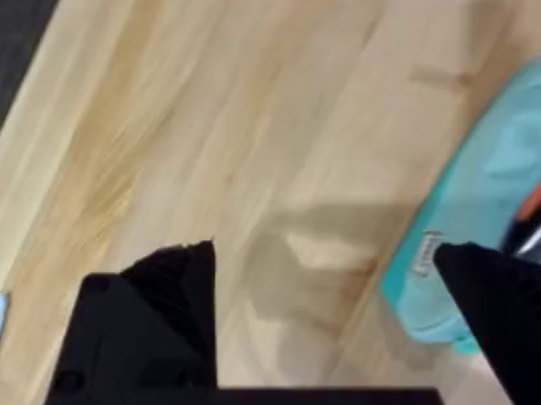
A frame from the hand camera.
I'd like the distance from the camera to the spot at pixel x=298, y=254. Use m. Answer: 0.42 m
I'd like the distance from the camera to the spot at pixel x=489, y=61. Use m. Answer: 0.40 m
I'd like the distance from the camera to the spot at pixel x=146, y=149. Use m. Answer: 0.46 m
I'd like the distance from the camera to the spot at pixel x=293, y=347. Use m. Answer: 0.41 m
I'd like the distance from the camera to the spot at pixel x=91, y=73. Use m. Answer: 0.48 m
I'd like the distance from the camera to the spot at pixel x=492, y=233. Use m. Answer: 0.31 m
